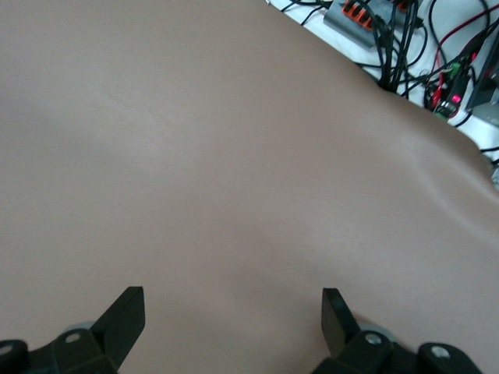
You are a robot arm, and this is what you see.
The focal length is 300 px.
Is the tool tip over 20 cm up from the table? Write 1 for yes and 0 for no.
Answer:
1
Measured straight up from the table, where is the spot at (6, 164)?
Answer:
Its height is 0.0 cm.
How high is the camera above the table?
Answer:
It's 48.3 cm up.
